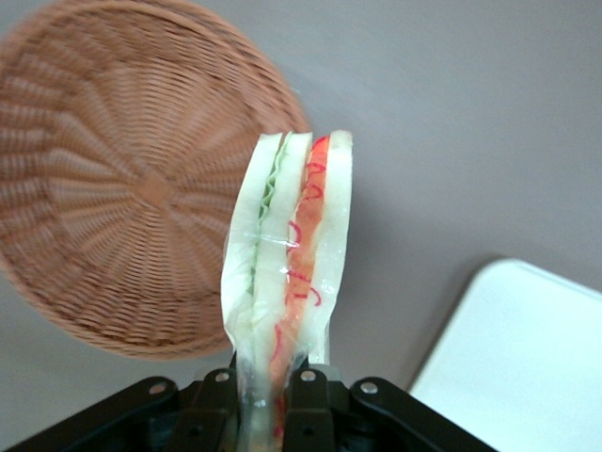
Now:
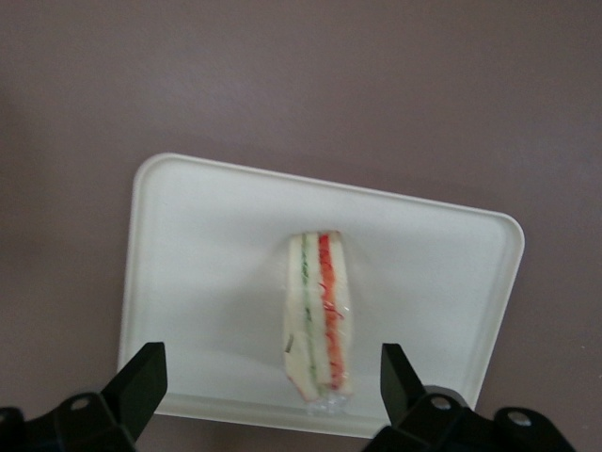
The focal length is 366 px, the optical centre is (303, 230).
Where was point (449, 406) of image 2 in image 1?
on the gripper
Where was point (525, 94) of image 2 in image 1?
out of view
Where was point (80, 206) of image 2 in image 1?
[405, 284]
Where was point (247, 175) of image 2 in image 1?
[581, 293]
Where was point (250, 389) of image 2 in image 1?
out of view
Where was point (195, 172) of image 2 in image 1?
[530, 279]
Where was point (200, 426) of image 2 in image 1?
out of view
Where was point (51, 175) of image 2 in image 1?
[389, 251]
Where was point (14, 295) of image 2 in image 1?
hidden
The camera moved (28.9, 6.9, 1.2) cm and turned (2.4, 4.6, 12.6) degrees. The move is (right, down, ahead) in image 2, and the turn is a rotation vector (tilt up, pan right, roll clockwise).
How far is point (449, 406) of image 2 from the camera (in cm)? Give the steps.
In image 1: it moves with the camera, so can't triangulate
Depth by eye ≈ 10.1 cm
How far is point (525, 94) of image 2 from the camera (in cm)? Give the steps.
In image 1: out of view, so can't triangulate
Depth by eye ≈ 34.0 cm
